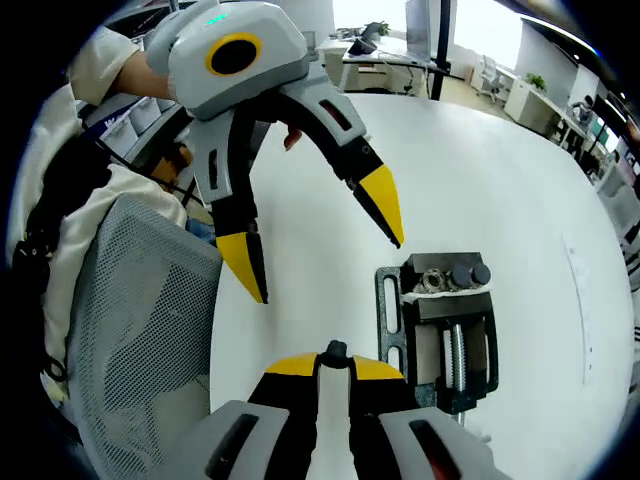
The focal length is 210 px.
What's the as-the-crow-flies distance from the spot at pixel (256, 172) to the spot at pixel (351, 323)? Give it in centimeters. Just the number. 27.5
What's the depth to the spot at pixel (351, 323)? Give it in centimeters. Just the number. 20.3
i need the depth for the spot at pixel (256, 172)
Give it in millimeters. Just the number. 319
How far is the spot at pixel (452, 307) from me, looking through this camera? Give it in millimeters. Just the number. 157
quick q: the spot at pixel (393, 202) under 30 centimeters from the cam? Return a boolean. true
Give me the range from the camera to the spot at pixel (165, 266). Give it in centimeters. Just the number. 19.1
